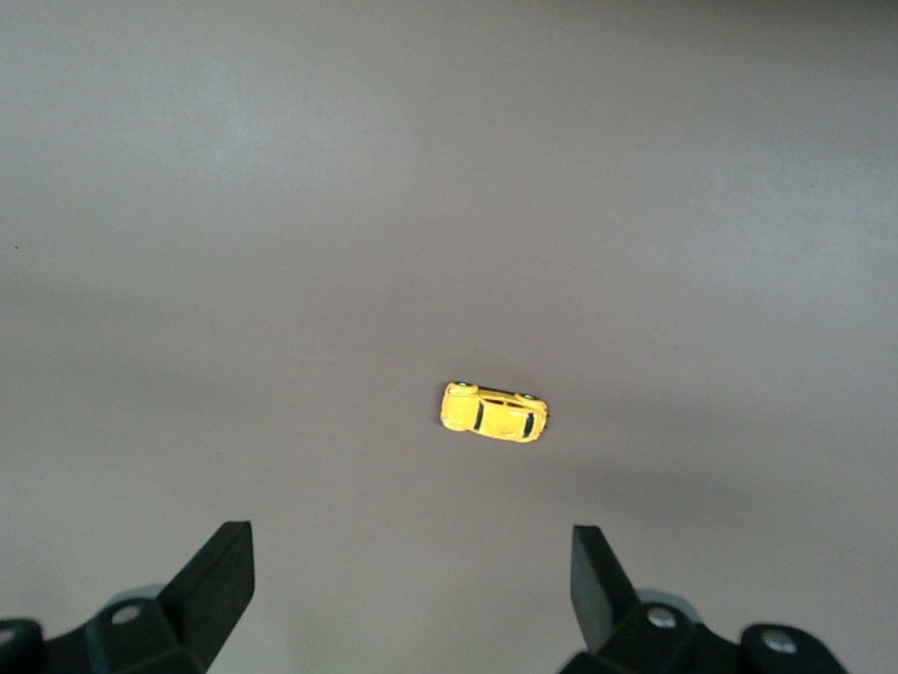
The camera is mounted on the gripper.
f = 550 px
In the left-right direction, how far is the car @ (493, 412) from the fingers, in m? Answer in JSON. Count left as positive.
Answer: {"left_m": -0.054}
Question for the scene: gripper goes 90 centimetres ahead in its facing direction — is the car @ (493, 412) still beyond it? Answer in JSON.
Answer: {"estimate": false}
